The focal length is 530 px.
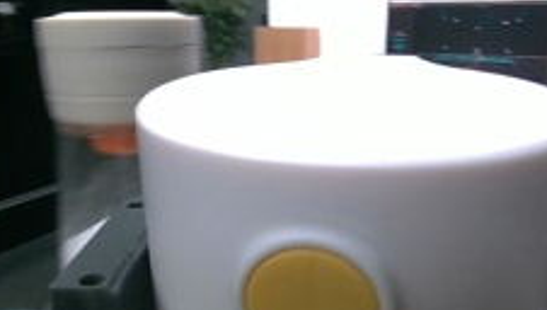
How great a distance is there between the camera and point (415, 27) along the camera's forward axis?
1.684m

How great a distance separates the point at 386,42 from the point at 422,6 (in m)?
0.158

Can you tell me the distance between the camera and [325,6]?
148.42 inches

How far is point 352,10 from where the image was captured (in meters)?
3.676

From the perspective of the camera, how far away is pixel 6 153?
1496 mm

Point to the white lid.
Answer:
[359, 301]

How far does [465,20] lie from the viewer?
1599 mm

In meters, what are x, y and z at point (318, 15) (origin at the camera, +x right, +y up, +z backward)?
(0.322, 0.985, -3.812)

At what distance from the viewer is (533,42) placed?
150.9 cm

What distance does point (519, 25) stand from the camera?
4.983 ft

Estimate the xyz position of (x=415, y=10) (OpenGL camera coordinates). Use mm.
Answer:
(447, 451, -1676)

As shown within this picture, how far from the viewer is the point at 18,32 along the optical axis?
155.4cm
